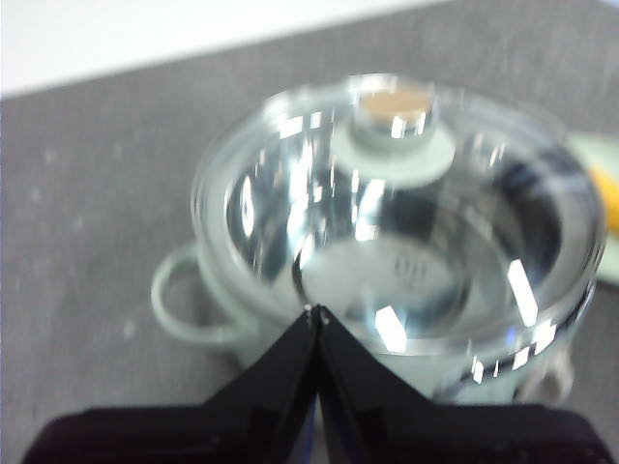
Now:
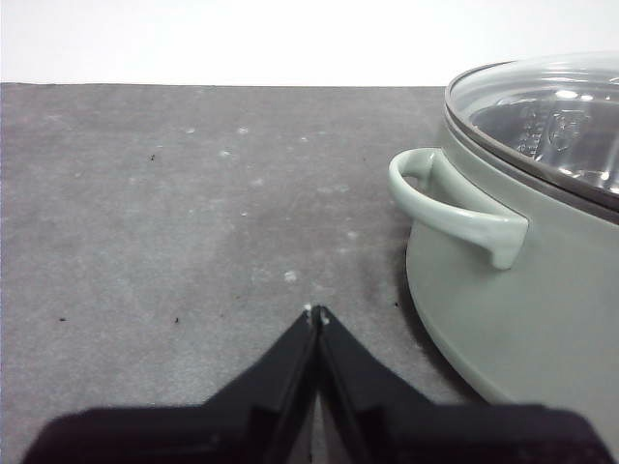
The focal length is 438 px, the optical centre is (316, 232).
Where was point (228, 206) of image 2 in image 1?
[54, 266]
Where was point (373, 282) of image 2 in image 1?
[203, 315]
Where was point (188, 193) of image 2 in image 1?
[8, 261]
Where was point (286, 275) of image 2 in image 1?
[125, 332]
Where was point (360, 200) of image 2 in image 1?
[183, 220]
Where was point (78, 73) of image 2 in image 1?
out of view
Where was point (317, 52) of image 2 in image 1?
[110, 31]
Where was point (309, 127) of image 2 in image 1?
[122, 132]
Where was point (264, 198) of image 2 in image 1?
[89, 245]
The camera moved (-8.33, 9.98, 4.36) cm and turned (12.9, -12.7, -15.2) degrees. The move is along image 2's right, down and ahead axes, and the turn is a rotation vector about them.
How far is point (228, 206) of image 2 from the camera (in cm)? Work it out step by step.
Match in image 1: (54, 266)
Lens distortion: small
Without the rotation = (54, 266) rotated by (-12.9, 12.7, 15.2) degrees = (155, 305)
Disparity in y = 305 − 206 = 99 px
Pixels from centre = 305 − 232 = 73 px
Depth = (focal length × move down − pixels from centre × move ahead) ÷ disparity = (438 × 9.98 − 73 × 4.36) ÷ 99 = (4371.24 − 318.28) ÷ 99 = 4052.96 ÷ 99 = 40.9 cm
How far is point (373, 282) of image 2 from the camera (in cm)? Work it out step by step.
Match in image 1: (203, 315)
Lens distortion: small
Without the rotation = (203, 315) rotated by (-12.9, 12.7, 15.2) degrees = (267, 396)
Disparity in y = 396 − 282 = 114 px
Pixels from centre = 396 − 232 = 164 px
Depth = (focal length × move down − pixels from centre × move ahead) ÷ disparity = (438 × 9.98 − 164 × 4.36) ÷ 114 = (4371.24 − 715.04) ÷ 114 = 3656.2 ÷ 114 = 32.1 cm
